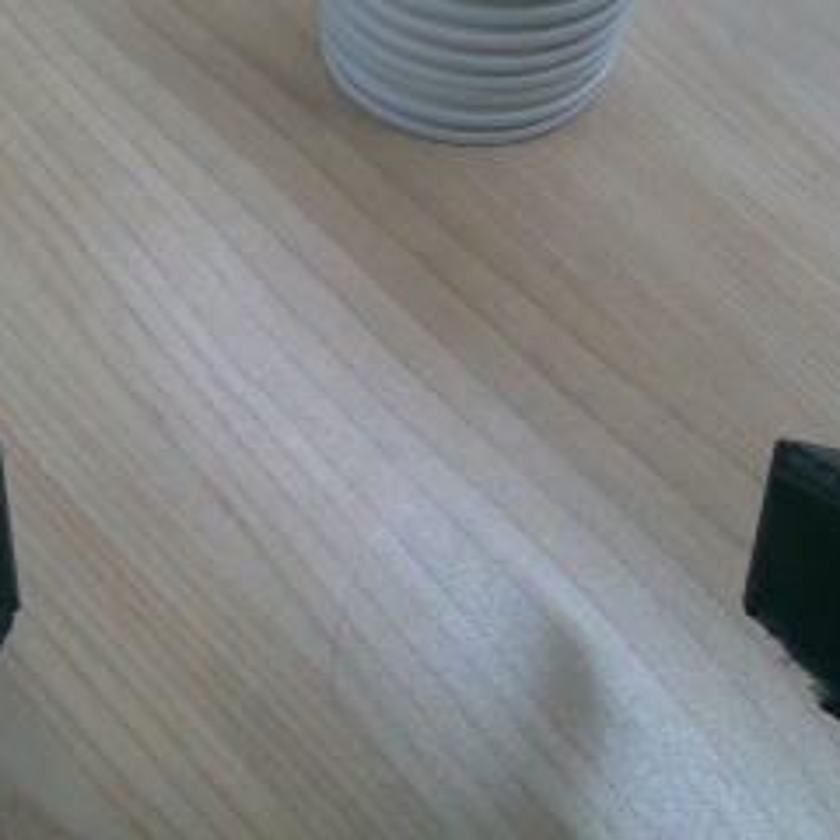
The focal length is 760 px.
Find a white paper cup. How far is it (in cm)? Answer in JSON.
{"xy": [474, 71], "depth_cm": 15.9}
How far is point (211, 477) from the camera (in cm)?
14.1
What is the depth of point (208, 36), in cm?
19.4
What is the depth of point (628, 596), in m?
0.131
